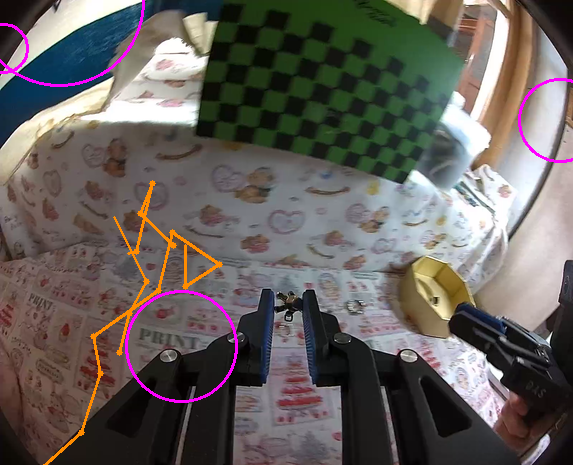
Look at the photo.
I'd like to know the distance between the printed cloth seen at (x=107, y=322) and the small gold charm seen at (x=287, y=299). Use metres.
0.16 m.
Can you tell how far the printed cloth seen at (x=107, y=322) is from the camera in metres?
0.14 m.
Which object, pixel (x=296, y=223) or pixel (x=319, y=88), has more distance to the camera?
Pixel (x=296, y=223).
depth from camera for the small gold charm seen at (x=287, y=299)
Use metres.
0.14 m.
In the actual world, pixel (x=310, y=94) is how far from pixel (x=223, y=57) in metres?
0.06 m.
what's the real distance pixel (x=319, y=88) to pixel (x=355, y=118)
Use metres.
0.03 m.
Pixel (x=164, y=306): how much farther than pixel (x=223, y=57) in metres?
0.08 m.
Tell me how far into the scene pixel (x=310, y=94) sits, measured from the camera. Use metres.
0.11 m.
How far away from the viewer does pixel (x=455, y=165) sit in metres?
0.19 m.
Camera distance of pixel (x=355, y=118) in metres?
0.12 m.
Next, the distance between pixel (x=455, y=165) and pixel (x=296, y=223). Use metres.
0.21 m.
